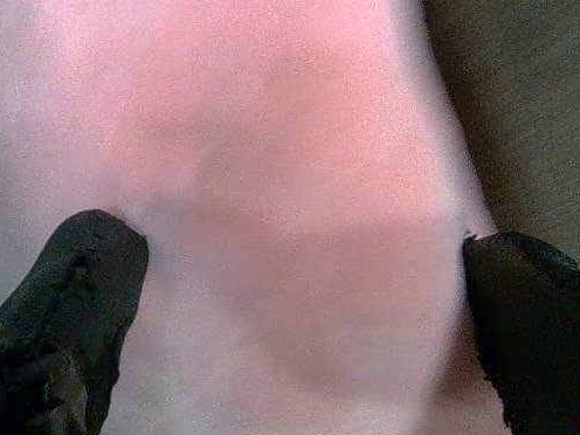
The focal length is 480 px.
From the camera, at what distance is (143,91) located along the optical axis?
9.6cm

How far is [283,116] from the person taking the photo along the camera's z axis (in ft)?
0.29

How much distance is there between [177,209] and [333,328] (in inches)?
1.57

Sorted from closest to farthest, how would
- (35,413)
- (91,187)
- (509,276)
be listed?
1. (35,413)
2. (509,276)
3. (91,187)

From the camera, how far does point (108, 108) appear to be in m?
0.10

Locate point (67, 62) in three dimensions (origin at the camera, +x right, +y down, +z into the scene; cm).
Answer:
(-4.9, -3.4, 10.2)

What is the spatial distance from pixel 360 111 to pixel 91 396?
65mm

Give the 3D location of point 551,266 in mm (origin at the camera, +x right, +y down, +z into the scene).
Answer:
(43, 8, 81)

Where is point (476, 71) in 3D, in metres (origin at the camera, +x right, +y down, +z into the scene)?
(0.045, -0.035, 0.116)

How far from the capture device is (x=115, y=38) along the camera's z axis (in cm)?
9.8

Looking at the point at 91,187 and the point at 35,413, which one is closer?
the point at 35,413

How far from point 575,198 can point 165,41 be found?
108mm

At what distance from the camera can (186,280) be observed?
10.4 cm

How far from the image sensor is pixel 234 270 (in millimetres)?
99

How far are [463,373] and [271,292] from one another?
4.0cm

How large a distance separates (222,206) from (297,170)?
0.02 m

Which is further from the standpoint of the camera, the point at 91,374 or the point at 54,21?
the point at 54,21

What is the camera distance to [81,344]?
68 millimetres

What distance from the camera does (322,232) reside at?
0.09 metres

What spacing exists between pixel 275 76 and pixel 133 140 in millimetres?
34

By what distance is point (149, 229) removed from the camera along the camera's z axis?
0.337 ft

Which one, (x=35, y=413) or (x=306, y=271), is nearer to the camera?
(x=35, y=413)

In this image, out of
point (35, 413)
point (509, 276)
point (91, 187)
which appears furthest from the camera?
point (91, 187)
